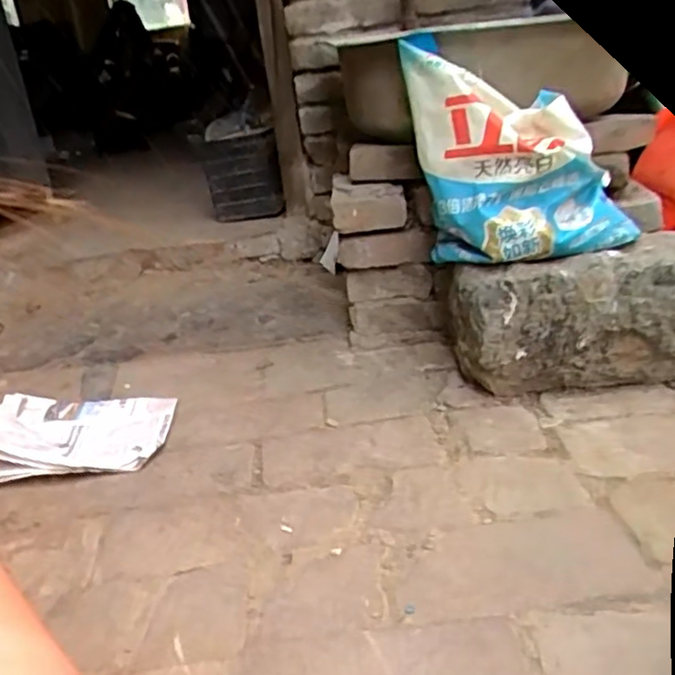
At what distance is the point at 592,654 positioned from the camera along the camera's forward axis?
0.517 meters

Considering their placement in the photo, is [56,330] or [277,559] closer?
[277,559]

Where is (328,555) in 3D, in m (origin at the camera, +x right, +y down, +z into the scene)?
(-0.009, 0.221, 0.665)

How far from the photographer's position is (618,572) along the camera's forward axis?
1.945 feet

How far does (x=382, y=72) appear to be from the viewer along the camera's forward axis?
3.040ft

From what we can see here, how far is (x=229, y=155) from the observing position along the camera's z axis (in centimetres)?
152.4

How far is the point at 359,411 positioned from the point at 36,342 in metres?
0.776

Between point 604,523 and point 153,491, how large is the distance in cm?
51.3

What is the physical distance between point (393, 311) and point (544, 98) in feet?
1.314

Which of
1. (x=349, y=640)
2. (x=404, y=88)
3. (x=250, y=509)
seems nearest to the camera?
(x=349, y=640)

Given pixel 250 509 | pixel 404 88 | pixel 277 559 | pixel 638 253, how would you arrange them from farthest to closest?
pixel 404 88 → pixel 638 253 → pixel 250 509 → pixel 277 559

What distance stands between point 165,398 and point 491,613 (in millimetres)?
609

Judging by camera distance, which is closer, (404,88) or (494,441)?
(494,441)

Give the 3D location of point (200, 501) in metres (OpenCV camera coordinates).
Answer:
(-0.161, 0.193, 0.770)

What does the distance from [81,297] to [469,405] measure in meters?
1.009

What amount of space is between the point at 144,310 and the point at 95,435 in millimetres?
527

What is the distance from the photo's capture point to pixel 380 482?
766mm

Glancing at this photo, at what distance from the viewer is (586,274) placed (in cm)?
81.2

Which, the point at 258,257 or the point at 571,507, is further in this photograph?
the point at 258,257

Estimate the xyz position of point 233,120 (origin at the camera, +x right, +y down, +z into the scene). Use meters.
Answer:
(-0.410, -0.856, 2.583)

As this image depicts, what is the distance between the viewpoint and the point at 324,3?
1.185 m

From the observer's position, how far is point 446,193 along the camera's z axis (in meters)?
0.866

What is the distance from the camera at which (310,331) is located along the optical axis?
1.185 m
